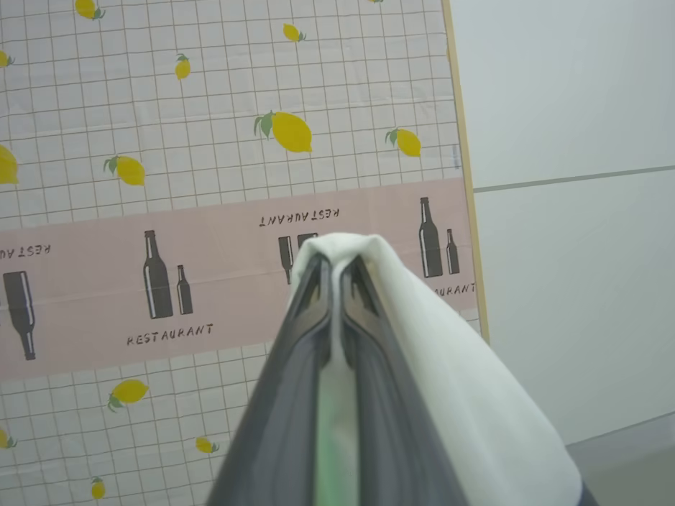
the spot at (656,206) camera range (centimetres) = 103.7
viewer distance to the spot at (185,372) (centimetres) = 69.4
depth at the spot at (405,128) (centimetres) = 75.8
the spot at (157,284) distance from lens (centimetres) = 67.4
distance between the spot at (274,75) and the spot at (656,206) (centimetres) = 112.9
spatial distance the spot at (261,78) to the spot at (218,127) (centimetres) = 13.3
